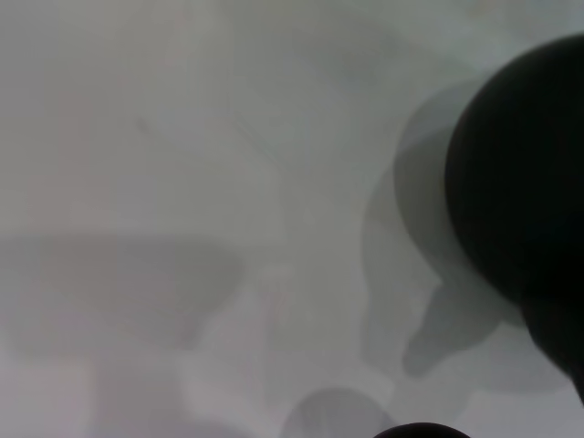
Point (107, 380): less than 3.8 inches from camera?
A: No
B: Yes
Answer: A
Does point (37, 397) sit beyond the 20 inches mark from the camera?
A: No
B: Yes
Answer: A
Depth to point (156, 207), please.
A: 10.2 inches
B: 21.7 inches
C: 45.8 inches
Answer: A
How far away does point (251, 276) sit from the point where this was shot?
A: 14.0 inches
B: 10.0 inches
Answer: B
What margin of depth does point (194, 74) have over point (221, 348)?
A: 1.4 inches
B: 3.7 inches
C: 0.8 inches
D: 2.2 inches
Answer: D
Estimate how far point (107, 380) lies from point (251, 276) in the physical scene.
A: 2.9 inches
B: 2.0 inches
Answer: A
